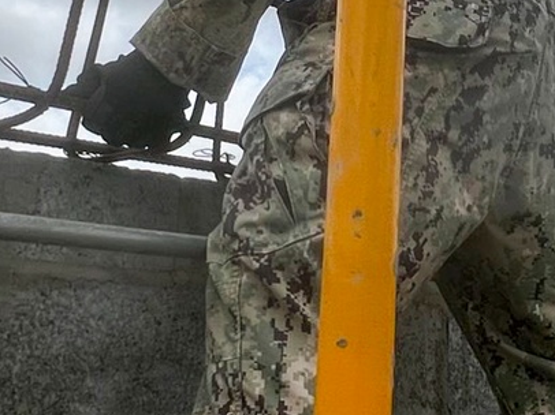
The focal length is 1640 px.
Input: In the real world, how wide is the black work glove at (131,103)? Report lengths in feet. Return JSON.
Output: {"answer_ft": 0.4}
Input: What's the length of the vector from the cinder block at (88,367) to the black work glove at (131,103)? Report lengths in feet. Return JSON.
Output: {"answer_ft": 1.7}
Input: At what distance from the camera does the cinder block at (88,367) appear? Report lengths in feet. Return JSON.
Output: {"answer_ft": 7.6}
